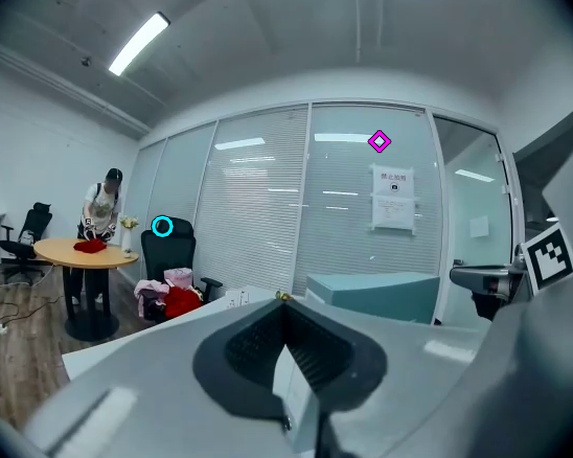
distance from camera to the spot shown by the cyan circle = 1.08 m
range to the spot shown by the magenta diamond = 1.04 m
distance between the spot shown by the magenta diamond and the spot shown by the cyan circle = 1.85 m
